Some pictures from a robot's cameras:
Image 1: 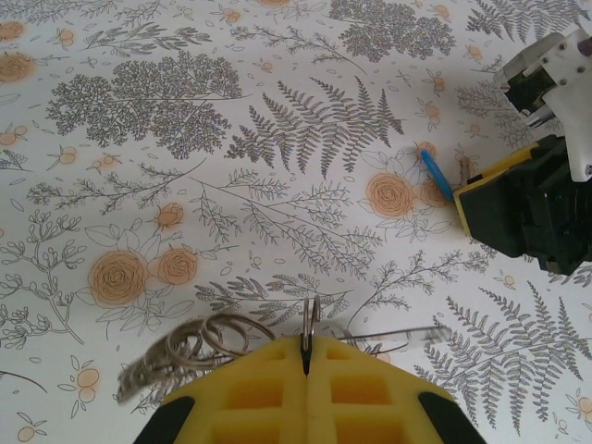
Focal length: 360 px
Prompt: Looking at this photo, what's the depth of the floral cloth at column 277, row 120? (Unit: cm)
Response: Maybe 30.9 cm.

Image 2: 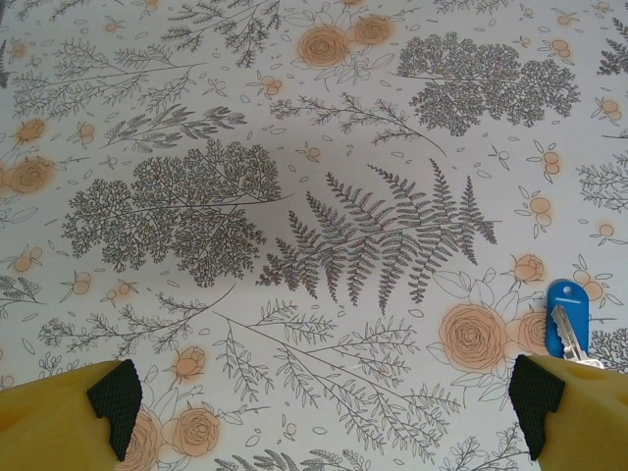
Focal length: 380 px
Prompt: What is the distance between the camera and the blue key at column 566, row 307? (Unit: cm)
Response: The blue key at column 566, row 307 sits about 22.8 cm away.

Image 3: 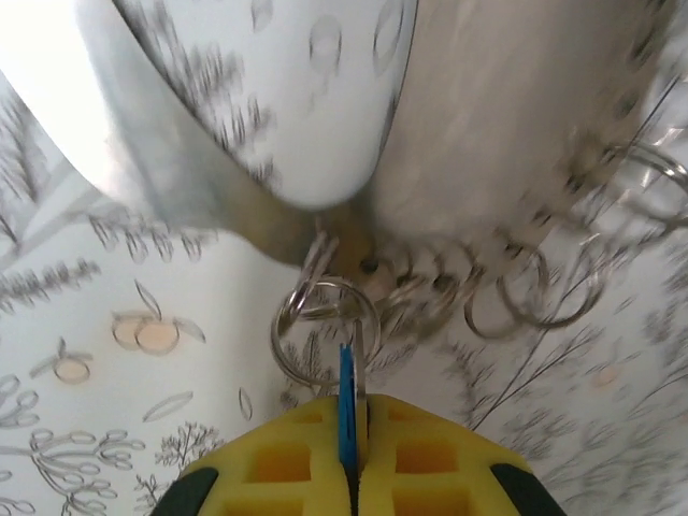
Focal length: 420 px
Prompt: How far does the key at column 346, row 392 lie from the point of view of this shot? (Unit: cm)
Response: I'd say 7.9 cm.

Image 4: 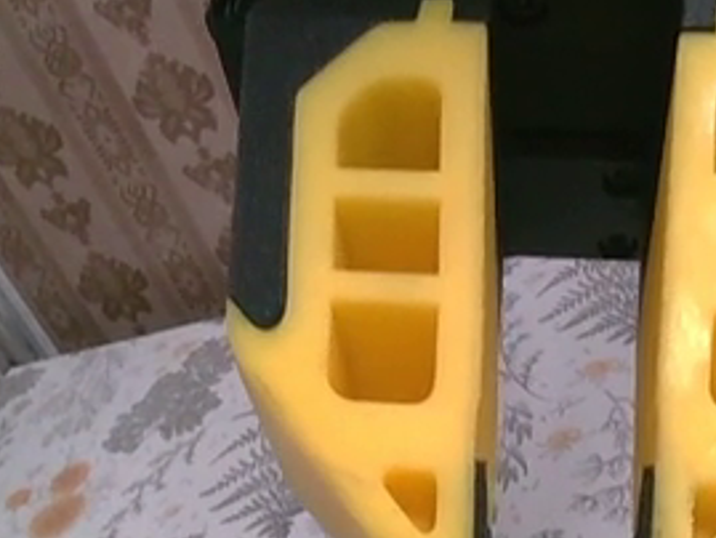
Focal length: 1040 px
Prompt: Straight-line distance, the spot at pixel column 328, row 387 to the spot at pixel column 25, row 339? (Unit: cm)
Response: My estimate is 90.6 cm.

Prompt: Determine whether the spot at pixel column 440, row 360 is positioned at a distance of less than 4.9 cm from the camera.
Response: No.

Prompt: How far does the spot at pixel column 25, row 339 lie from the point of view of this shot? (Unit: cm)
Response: It's 95.7 cm away.

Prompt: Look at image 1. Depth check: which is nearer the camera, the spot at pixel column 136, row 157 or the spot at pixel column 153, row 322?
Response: The spot at pixel column 153, row 322 is nearer the lens.

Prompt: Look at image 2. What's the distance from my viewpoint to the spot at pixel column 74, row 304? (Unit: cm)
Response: Roughly 25.3 cm from the viewpoint.

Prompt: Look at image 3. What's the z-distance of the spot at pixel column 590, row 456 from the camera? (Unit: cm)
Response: 15.4 cm.

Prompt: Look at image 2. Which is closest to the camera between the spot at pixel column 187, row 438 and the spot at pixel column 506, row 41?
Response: The spot at pixel column 187, row 438 is closer.

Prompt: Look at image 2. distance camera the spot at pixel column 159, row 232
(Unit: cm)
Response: That's 26.4 cm.

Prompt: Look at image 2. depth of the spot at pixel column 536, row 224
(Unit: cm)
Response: It's about 24.9 cm away.

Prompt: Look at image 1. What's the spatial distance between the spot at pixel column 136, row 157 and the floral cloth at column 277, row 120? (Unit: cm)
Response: It comes to 11.9 cm.

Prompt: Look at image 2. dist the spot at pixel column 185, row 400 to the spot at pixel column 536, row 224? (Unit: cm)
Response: That's roughly 24.9 cm.

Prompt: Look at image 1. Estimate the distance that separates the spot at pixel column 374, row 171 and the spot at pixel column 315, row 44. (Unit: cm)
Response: Approximately 14.0 cm.

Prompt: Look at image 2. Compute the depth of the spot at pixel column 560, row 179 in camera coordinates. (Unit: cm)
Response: Roughly 25.7 cm.

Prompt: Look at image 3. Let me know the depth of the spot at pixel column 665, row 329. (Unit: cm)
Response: Around 12.8 cm.

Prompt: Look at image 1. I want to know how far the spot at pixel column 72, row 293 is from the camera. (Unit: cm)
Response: Looks like 24.5 cm.

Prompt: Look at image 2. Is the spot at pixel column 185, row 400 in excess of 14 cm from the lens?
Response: Yes.

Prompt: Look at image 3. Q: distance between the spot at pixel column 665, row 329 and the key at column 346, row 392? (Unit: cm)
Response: About 11.0 cm apart.

